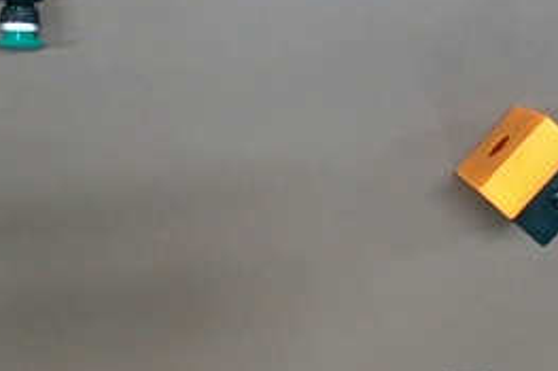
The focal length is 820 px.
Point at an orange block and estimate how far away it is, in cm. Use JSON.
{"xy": [525, 149], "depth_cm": 58.0}
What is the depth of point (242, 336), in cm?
67.1
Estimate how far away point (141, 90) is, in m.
0.652
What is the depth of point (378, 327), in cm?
67.0
